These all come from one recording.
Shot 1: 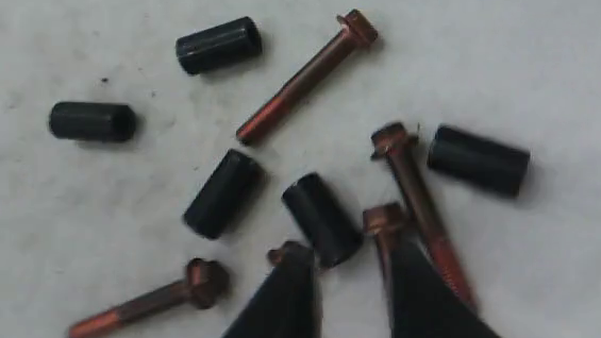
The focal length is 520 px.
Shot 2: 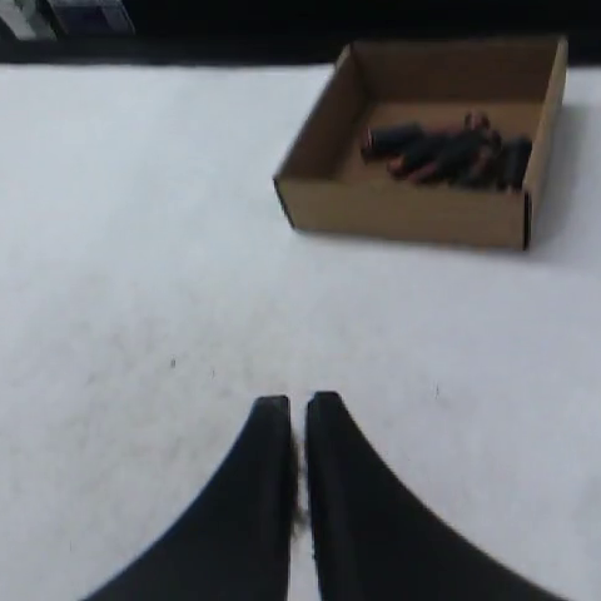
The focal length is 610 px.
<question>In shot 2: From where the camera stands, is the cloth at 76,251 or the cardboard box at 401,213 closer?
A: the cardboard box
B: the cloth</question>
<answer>A</answer>
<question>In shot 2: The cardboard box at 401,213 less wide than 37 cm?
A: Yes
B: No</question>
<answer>A</answer>
